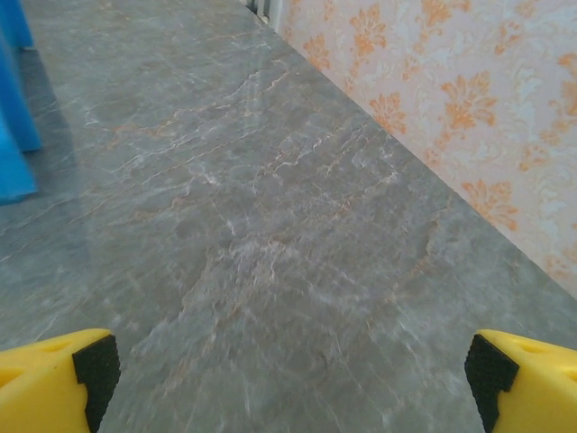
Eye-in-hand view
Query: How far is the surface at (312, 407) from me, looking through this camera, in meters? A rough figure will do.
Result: 0.16 meters
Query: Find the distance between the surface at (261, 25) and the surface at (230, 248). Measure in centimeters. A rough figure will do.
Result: 32 centimeters
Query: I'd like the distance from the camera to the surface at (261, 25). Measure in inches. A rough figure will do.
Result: 16 inches
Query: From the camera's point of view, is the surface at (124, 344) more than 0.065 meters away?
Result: yes
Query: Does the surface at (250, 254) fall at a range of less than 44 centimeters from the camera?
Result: yes
